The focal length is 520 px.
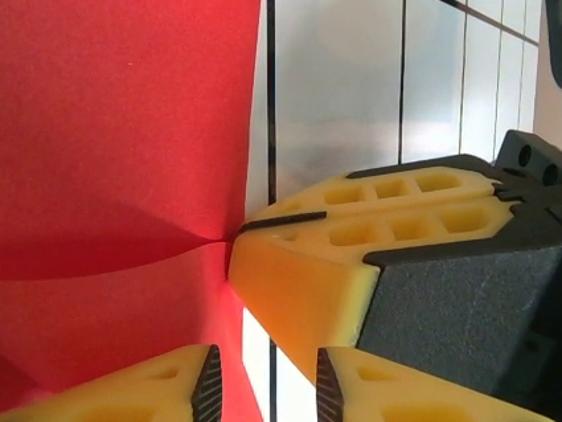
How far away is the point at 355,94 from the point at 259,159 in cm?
6.1

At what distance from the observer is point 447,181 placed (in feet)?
0.44

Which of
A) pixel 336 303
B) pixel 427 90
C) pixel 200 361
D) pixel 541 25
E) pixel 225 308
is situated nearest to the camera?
pixel 200 361

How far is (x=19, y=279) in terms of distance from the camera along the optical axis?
0.09m

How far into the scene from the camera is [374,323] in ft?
0.36

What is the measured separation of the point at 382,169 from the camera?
0.478 feet

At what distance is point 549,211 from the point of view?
11.3 centimetres

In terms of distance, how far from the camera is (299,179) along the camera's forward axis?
0.16 meters

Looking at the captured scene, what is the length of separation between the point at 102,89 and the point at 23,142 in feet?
0.06

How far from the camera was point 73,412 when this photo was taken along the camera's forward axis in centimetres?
6.9

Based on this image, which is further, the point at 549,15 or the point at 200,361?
the point at 549,15

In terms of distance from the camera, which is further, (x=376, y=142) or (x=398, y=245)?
(x=376, y=142)

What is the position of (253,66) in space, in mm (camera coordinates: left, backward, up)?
(7, -133, 37)

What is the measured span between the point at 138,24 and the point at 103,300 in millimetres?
54

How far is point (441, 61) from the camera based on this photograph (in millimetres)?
265

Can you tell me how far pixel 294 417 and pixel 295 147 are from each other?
3.47 inches

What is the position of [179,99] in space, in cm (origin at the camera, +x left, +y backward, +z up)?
(2.2, -11.2, 2.4)

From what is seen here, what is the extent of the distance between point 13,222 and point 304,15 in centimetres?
10.2

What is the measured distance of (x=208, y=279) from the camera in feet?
0.42

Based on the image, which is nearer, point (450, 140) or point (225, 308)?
point (225, 308)

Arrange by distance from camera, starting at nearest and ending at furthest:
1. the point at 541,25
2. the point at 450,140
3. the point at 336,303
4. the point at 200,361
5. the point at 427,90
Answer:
the point at 200,361, the point at 336,303, the point at 427,90, the point at 450,140, the point at 541,25

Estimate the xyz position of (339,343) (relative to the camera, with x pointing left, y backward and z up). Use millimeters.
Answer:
(-12, -111, -27)

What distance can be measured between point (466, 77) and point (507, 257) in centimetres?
23.4
